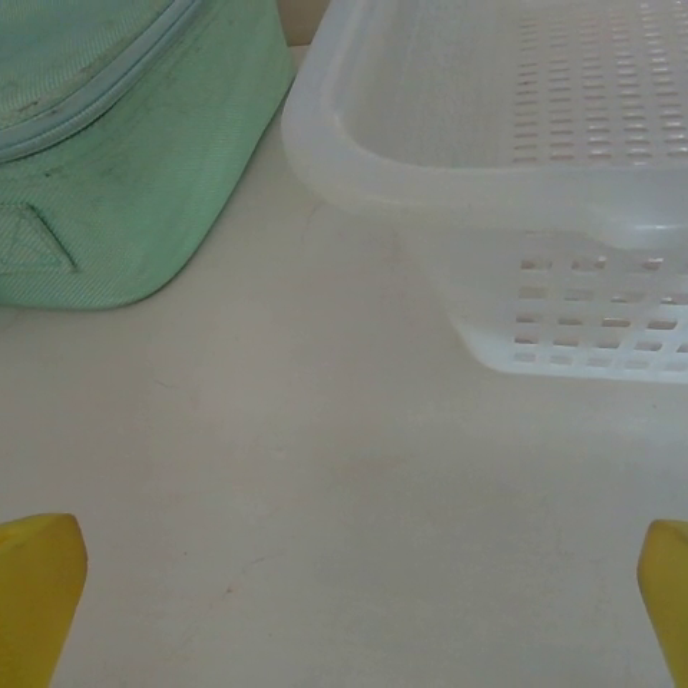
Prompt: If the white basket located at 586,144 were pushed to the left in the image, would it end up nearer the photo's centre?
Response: yes

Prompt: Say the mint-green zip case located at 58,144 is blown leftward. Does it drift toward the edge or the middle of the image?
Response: the edge

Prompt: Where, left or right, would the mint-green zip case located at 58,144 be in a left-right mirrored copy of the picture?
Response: right

